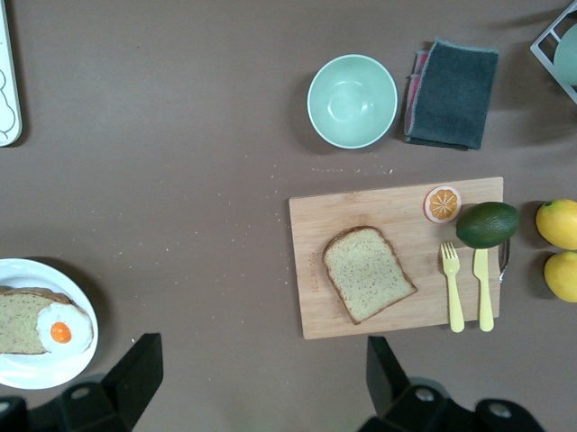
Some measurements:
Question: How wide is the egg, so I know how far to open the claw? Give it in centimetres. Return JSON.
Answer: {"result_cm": 8.8}

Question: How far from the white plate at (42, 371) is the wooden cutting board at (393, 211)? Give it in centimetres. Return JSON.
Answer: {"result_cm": 62.1}

